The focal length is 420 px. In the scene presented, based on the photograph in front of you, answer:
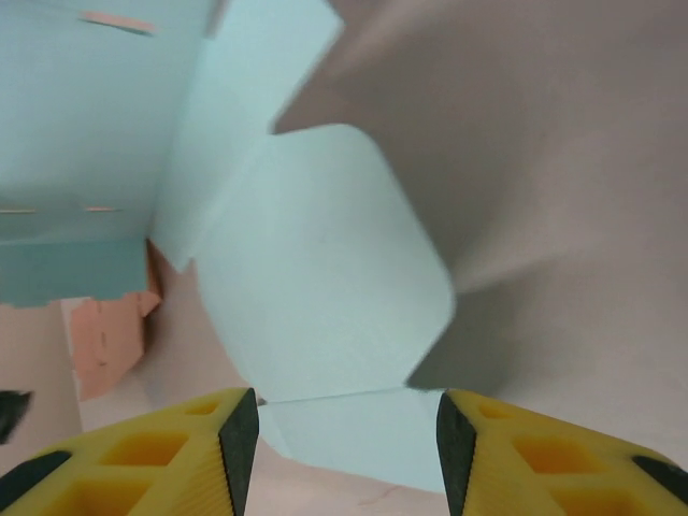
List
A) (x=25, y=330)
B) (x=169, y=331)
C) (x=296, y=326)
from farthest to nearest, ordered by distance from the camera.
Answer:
(x=25, y=330), (x=169, y=331), (x=296, y=326)

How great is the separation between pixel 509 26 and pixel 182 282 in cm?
29.8

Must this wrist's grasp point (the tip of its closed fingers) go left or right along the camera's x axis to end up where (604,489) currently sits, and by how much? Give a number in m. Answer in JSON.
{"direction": "right", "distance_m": 0.035}

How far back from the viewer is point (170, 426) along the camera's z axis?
0.238 feet

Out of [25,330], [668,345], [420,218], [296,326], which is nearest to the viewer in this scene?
[668,345]

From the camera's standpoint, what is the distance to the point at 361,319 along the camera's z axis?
0.21 m

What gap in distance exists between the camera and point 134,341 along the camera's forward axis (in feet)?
1.42

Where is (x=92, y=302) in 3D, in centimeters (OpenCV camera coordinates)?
(-32.1, 5.8, 54.1)

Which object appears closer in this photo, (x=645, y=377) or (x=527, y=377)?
(x=645, y=377)

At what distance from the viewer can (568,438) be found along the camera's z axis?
69 mm

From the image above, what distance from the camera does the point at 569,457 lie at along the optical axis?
0.07 metres

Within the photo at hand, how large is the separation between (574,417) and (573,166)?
8.3cm

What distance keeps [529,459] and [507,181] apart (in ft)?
0.34

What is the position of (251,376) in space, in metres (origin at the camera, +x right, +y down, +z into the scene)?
(-0.062, 0.080, 0.286)

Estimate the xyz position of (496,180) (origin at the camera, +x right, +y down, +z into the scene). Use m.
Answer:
(0.056, -0.028, 0.153)

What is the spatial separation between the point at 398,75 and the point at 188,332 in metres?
0.27

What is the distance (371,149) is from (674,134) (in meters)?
0.11

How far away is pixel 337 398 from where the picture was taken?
224 mm

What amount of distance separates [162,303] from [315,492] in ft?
0.74

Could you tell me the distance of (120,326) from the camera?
0.47m

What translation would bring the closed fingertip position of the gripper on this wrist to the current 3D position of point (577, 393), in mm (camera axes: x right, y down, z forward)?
(77, 11, 45)

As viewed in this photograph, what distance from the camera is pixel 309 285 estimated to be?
230mm

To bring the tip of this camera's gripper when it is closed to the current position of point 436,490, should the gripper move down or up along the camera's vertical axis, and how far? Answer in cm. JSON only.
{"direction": "down", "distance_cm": 6.8}

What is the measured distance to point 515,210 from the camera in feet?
0.49

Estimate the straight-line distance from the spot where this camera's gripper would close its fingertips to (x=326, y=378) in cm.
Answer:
13.9

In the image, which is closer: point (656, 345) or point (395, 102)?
point (656, 345)

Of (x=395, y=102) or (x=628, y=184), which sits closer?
(x=628, y=184)
